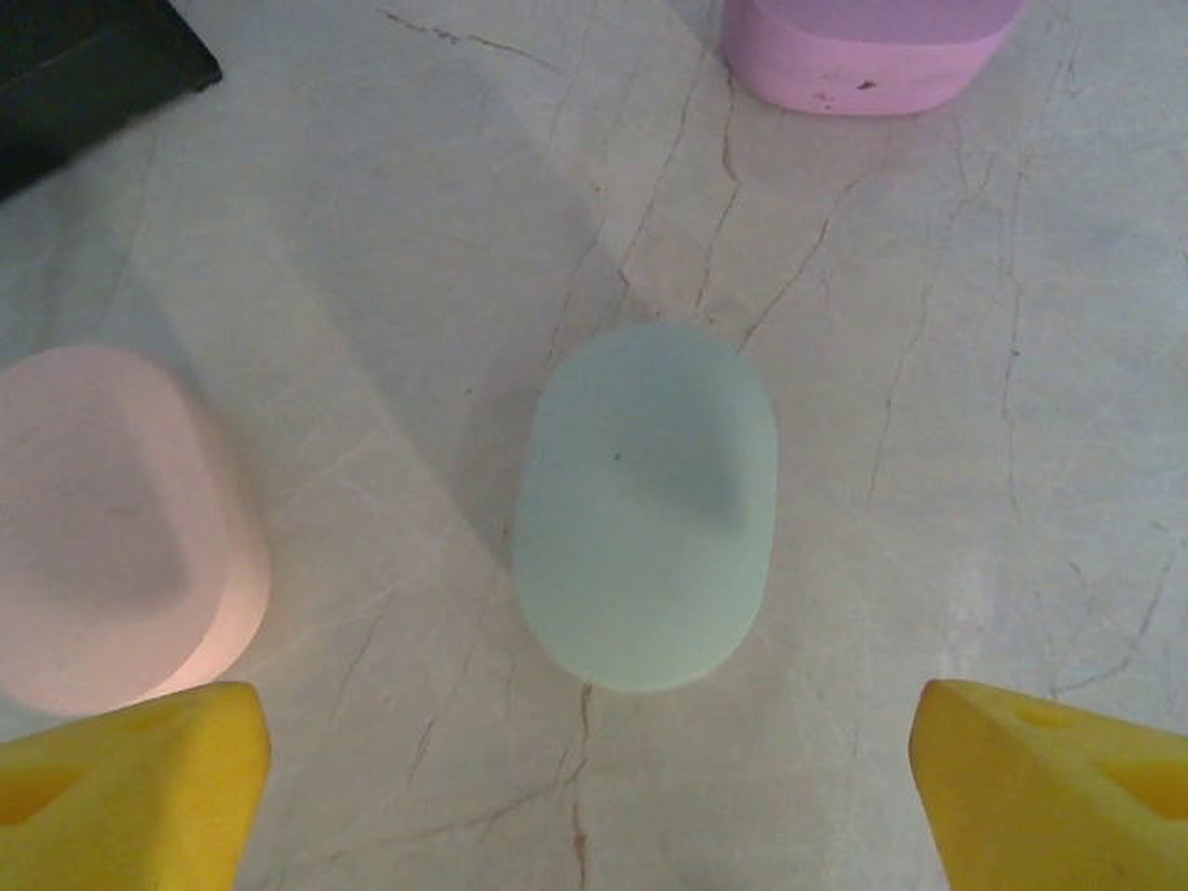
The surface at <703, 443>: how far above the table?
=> 2.6 centimetres
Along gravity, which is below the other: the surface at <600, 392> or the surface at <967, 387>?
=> the surface at <967, 387>
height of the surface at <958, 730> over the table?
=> 4.7 centimetres
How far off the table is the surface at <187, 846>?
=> 4.7 centimetres
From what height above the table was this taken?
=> 13.6 centimetres
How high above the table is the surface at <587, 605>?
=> 2.5 centimetres
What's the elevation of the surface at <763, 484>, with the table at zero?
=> 2.5 centimetres
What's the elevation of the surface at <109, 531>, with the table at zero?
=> 2.6 centimetres
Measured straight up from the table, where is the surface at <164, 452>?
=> 2.5 centimetres
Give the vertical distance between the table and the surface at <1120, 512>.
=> 0.0 centimetres
